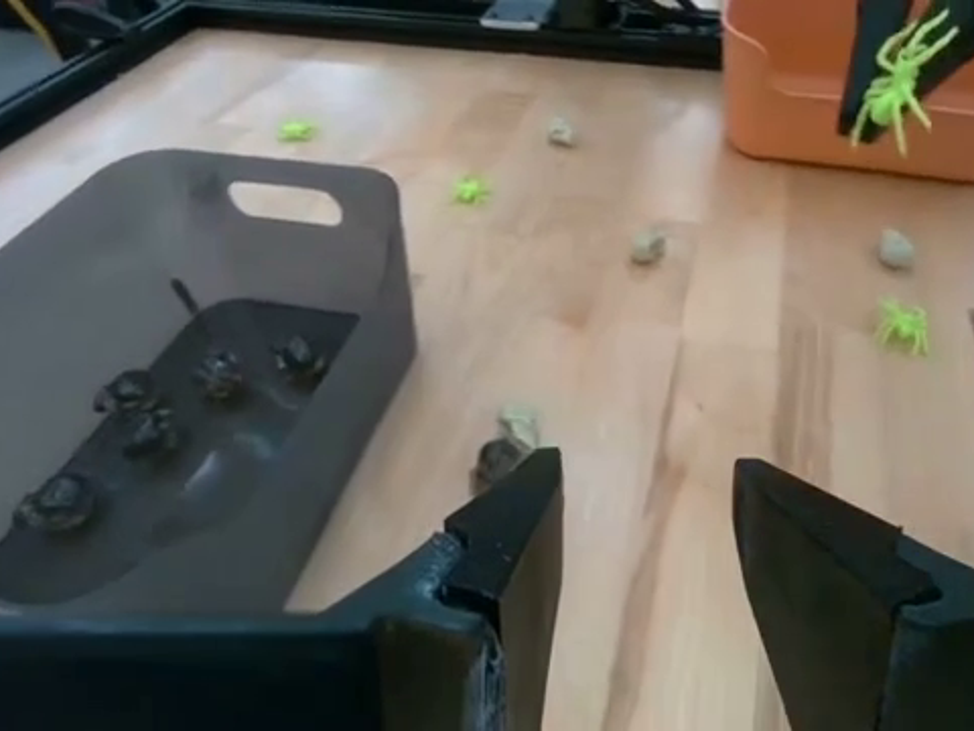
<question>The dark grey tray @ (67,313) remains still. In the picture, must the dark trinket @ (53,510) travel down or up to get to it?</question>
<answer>up</answer>
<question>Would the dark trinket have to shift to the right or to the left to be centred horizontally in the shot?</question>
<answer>right</answer>
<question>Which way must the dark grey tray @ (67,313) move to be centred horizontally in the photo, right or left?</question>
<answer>right</answer>
